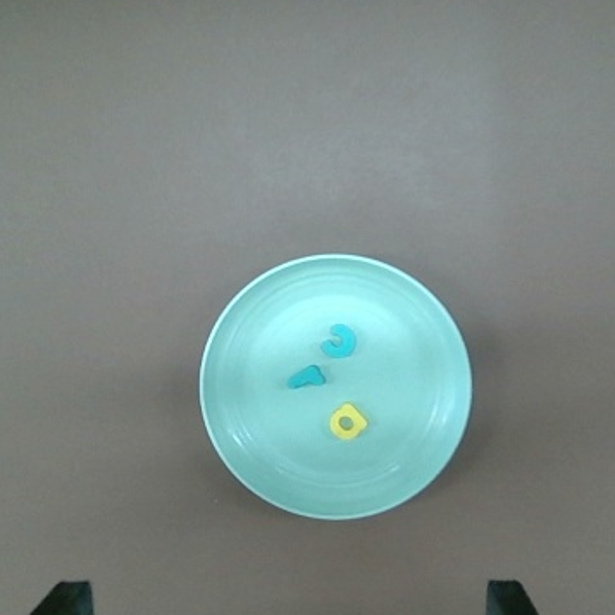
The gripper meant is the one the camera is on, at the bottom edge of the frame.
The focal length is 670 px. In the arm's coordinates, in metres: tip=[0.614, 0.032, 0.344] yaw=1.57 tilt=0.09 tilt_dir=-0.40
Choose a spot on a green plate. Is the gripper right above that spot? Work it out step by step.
Green plate: at (331, 335)
Spot straight below the gripper: (335, 350)
Gap right in the picture: about -0.003 m
Gap up in the picture: about 0.012 m
Picture right, in the arm's axes = (cos(yaw), sin(yaw)) = (cos(1.57), sin(1.57)) = (0.001, 1.000)
Picture up, in the arm's axes = (-sin(yaw), cos(yaw)) = (-1.000, 0.001)
Move = gap right * picture right + gap up * picture up = -0.003 * (0.001, 1.000) + 0.012 * (-1.000, 0.001) = (-0.012, -0.003) m
New position = tip + move = (0.614, 0.032) + (-0.012, -0.003) = (0.602, 0.029) m
Distance to move = sqrt((-0.012)^2 + (-0.003)^2) = 0.012 m
Lined up (within 0.02 m)? 0.012 < 0.02, so yes
